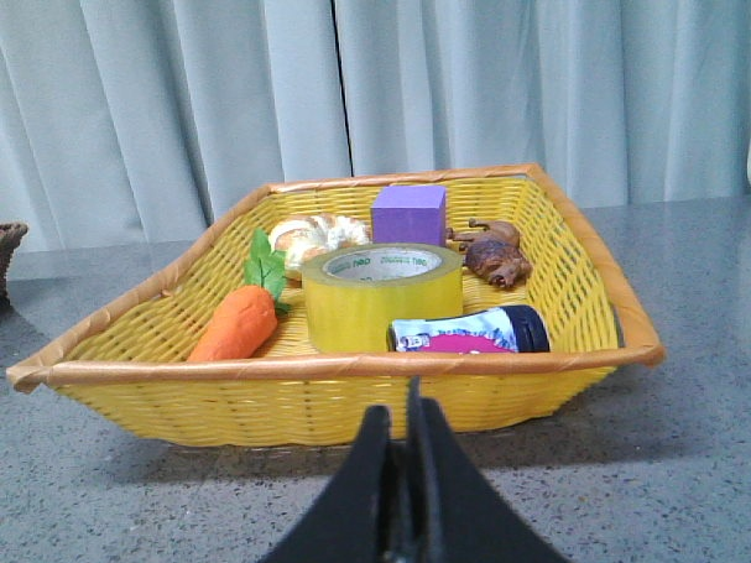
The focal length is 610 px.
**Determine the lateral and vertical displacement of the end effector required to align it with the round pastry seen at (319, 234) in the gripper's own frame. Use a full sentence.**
In the end effector's frame, pointing the fingers straight at the round pastry seen at (319, 234) calls for a shift of 0.071 m left and 0.079 m down.

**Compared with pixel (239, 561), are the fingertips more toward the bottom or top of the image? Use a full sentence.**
The fingertips are closer to the top edge than pixel (239, 561).

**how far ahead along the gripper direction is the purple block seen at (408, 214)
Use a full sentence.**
In the gripper's forward direction, the gap from the tips to the purple block seen at (408, 214) measures 0.401 m.

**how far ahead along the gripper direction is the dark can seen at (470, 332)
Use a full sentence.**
In the gripper's forward direction, the gap from the tips to the dark can seen at (470, 332) measures 0.180 m.

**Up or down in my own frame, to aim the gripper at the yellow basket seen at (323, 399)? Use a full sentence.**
To aim directly at the yellow basket seen at (323, 399), the end effector must shift, in its own frame, down.

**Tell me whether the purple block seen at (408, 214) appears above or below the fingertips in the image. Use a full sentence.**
In the image, the purple block seen at (408, 214) is above the fingertips.

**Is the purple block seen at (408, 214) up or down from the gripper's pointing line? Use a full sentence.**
In the gripper frame, pointing straight at the purple block seen at (408, 214) requires the gripper to move down.

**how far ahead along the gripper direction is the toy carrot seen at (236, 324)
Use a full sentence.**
In the gripper's forward direction, the gap from the tips to the toy carrot seen at (236, 324) measures 0.259 m.

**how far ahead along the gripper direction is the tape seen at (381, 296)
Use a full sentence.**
In the gripper's forward direction, the gap from the tips to the tape seen at (381, 296) measures 0.246 m.

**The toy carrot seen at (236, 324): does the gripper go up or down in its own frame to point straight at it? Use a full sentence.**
In the gripper frame, pointing straight at the toy carrot seen at (236, 324) requires the gripper to move down.

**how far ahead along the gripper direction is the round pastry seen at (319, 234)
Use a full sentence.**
In the gripper's forward direction, the gap from the tips to the round pastry seen at (319, 234) measures 0.423 m.

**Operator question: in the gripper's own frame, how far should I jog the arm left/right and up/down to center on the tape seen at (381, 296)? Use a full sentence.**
The in-plane displacement from the gripper axis to the tape seen at (381, 296) amounts to 0.011 m left and 0.067 m down.

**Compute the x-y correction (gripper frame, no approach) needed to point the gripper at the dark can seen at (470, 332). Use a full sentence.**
To line the gripper up with the dark can seen at (470, 332) in its own frame, it should move 0.035 m right and 0.060 m down.

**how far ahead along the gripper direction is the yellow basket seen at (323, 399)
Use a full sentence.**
In the gripper's forward direction, the gap from the tips to the yellow basket seen at (323, 399) measures 0.139 m.

